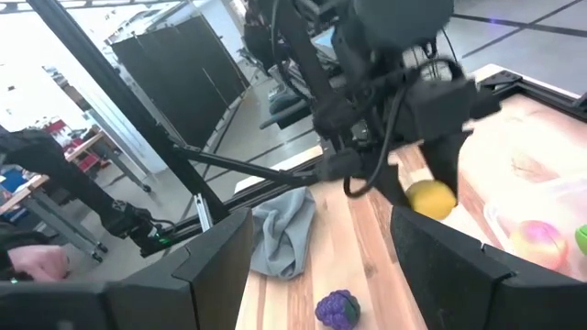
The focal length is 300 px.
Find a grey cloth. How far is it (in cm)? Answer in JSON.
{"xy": [284, 214], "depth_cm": 57.1}
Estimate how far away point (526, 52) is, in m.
2.375
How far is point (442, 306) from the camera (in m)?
0.076
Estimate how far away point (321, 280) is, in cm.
48.2
